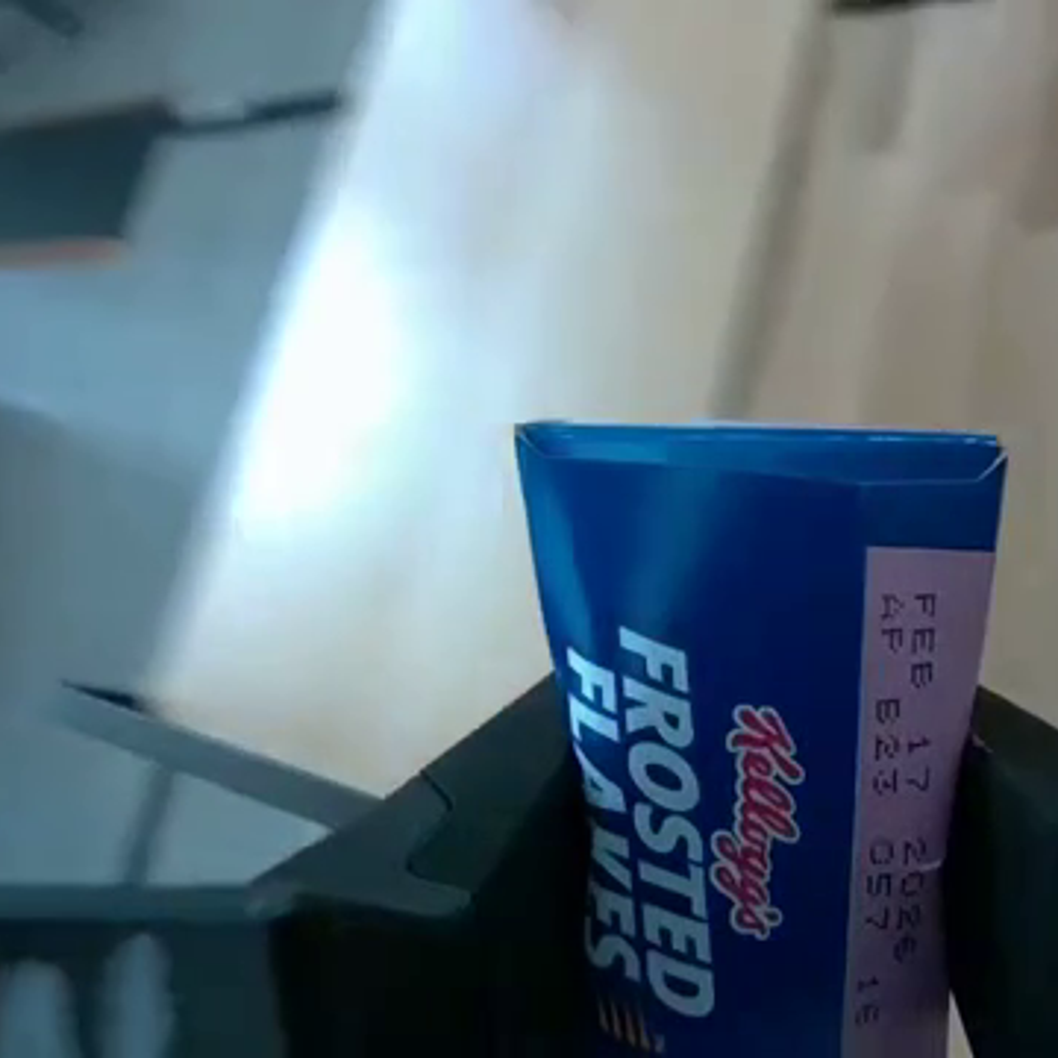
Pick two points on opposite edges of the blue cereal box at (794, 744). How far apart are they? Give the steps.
True span ≈ 3.2 cm
Endpoints: (572, 739), (963, 748)
Apparent span = √((963 - 572)² + (748 - 739)²) = 391 px
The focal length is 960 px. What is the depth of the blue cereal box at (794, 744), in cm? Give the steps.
Depth = focal length × true span / apparent span = 960 × 3.2 / 391 = 7.9 cm
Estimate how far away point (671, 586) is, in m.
0.073
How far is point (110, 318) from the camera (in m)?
2.322
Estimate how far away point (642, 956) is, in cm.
8.0
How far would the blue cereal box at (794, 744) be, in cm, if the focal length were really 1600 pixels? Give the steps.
Depth = focal length × true span / apparent span = 1600 × 3.2 / 391 = 13.1 cm
